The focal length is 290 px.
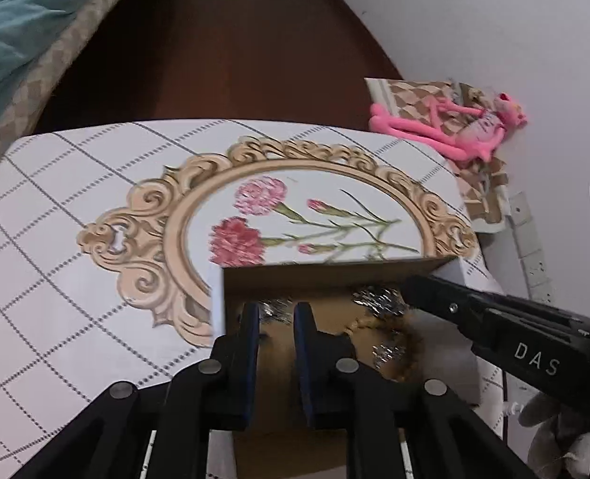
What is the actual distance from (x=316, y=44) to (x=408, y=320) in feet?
4.502

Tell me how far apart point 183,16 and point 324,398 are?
5.301 ft

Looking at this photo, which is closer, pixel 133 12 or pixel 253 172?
pixel 253 172

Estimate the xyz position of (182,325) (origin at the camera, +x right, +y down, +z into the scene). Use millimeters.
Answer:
(-83, 65, 197)

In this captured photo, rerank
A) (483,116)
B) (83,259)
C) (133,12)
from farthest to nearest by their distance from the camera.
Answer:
(133,12) > (483,116) > (83,259)

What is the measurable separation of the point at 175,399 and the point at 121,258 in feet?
0.582

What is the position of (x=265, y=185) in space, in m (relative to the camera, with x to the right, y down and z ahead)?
(-0.026, -0.049, 0.260)

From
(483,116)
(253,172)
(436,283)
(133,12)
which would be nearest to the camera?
(436,283)

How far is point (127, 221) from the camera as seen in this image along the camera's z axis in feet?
0.699

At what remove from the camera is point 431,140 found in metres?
0.692

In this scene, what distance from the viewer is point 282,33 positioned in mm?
1147

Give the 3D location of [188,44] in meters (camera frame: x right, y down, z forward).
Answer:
(-0.435, -0.834, 0.966)

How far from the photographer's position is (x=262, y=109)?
90.2cm

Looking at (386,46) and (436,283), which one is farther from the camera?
(386,46)

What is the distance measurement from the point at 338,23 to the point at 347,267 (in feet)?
5.730

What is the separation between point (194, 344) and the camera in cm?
19.4

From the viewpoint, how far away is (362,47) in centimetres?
127.4

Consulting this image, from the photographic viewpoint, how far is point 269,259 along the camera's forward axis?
0.770ft

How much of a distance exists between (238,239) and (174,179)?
0.081m

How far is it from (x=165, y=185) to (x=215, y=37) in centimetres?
118.4

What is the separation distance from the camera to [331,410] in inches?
2.69

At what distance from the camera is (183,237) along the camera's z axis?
22.2cm
